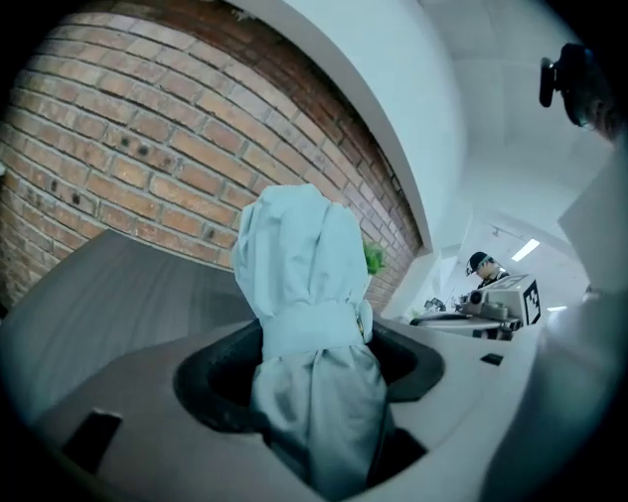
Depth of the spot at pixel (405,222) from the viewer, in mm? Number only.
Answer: 953
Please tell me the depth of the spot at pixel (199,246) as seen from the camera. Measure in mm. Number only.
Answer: 357
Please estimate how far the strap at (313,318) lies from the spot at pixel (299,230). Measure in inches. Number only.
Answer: 2.4
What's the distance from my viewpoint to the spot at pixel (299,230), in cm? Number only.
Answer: 10.0
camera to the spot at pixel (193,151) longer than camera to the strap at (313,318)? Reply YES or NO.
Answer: YES.
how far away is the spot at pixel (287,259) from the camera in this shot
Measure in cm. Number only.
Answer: 9.8
